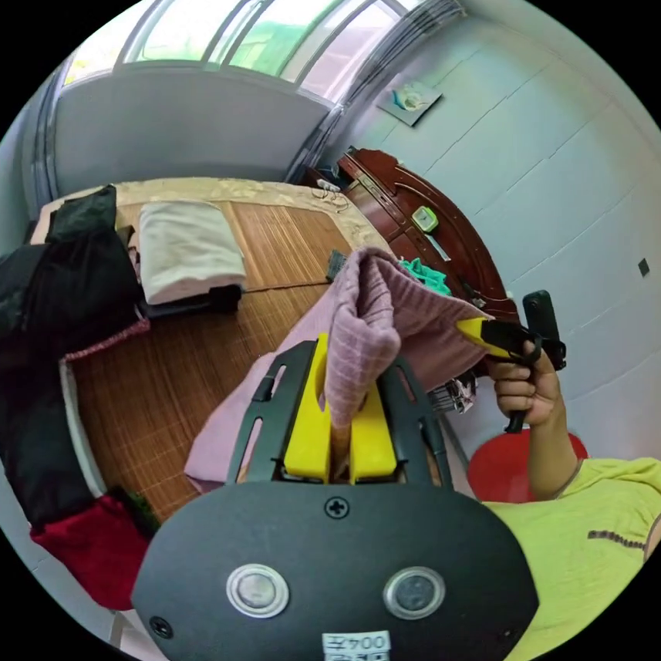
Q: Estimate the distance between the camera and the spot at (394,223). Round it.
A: about 1.9 m
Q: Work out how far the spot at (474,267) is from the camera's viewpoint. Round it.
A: about 1.6 m
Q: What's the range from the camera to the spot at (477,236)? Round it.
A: about 1.5 m
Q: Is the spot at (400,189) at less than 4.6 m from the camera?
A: yes
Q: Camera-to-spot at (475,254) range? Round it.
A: about 1.6 m
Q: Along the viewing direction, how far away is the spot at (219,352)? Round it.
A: about 0.7 m
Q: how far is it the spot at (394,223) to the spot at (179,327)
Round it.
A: about 2.0 m
